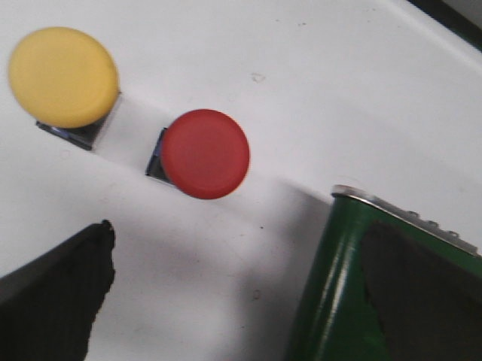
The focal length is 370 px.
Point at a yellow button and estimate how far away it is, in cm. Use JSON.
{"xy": [62, 74], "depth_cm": 14.0}
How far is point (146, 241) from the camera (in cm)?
21.6
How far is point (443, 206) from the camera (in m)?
0.284
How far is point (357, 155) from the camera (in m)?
0.265
